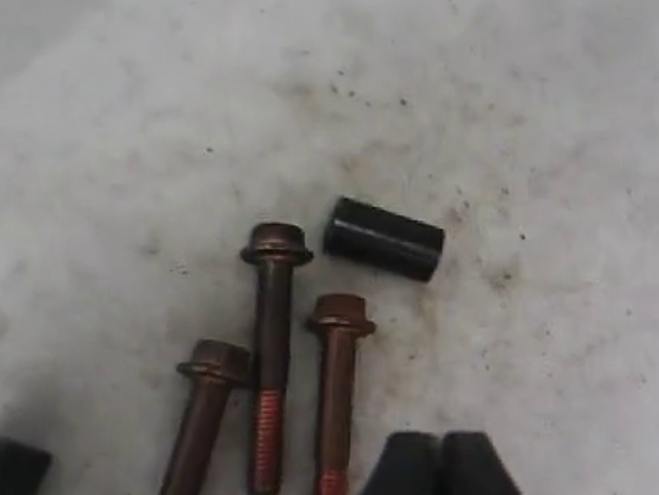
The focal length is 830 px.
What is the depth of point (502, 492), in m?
0.097
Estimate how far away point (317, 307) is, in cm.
23.7
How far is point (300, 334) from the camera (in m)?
0.243
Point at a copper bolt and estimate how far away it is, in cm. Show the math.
Pixel: (275, 250)
Endpoints: (276, 224), (276, 494)
Size in pixels = 494 - 224 = 270 px
Actual size: about 7.4 cm
Depth = focal length * actual size / size in pixels = 830 * 7.4 / 270 = 22.7 cm
